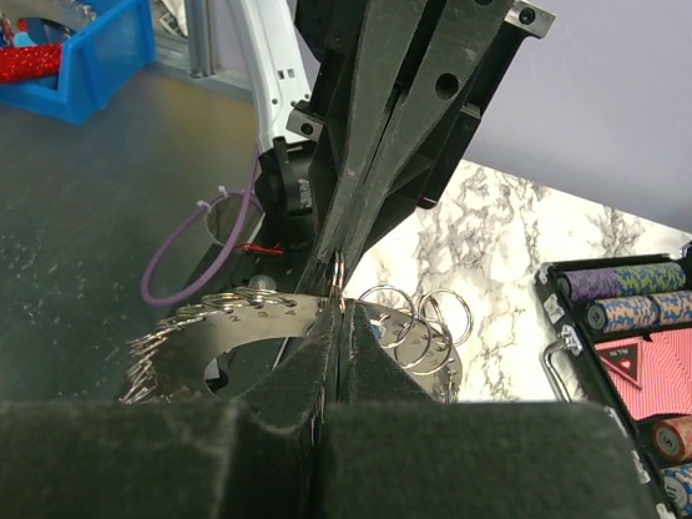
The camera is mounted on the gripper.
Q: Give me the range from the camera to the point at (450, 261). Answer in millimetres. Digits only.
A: 618
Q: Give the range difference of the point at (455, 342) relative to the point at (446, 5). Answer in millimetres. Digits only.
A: 382
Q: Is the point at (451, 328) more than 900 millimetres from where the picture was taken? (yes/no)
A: No
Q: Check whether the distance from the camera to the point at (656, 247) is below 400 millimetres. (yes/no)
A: No
